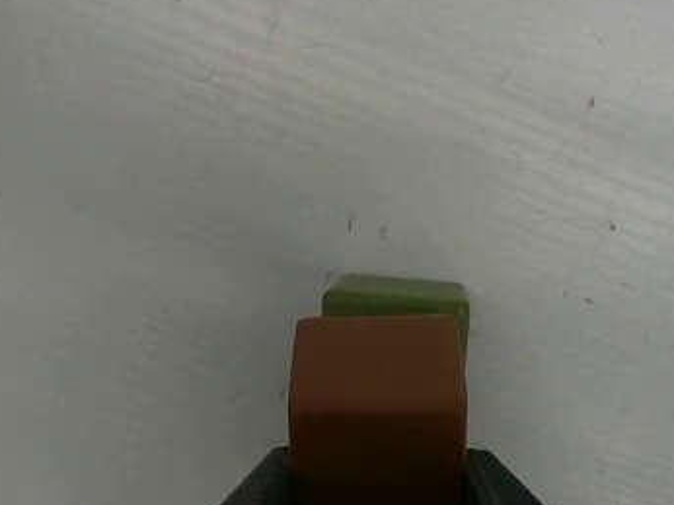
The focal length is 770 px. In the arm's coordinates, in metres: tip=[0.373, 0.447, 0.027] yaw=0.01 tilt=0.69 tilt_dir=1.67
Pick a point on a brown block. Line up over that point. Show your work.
Brown block: pixel (378, 385)
Spot straight below the gripper: (384, 449)
Error right in the picture ~ 0.000 m
Error up in the picture ~ 0.017 m
Picture right, in the arm's axes = (cos(yaw), sin(yaw)) = (cos(0.01), sin(0.01)) = (1.000, 0.010)
Picture up, in the arm's axes = (-sin(yaw), cos(yaw)) = (-0.010, 1.000)
Move = error right * picture right + error up * picture up = 0.000 * (1.000, 0.010) + 0.017 * (-0.010, 1.000) = (0.000, 0.017) m
Goal = tip + move = (0.373, 0.447) + (0.000, 0.017) = (0.373, 0.464) m
Distance to move = sqrt(0.000**2 + 0.017**2) = 0.017 m
Lined up before moving (within 0.02 m)? 0.017 < 0.02, so yes
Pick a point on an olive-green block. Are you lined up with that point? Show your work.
Olive-green block: pixel (357, 295)
Spot straight below the gripper: (384, 449)
Error right in the picture ~ -0.007 m
Error up in the picture ~ 0.029 m
Picture right, in the arm's axes = (cos(yaw), sin(yaw)) = (cos(0.01), sin(0.01)) = (1.000, 0.010)
Picture up, in the arm's axes = (-sin(yaw), cos(yaw)) = (-0.010, 1.000)
Move = error right * picture right + error up * picture up = -0.007 * (1.000, 0.010) + 0.029 * (-0.010, 1.000) = (-0.007, 0.029) m
Goal = tip + move = (0.373, 0.447) + (-0.007, 0.029) = (0.366, 0.476) m
Distance to move = sqrt((-0.007)**2 + 0.029**2) = 0.030 m
Lined up (within 0.02 m)? 0.030 >= 0.02, so no
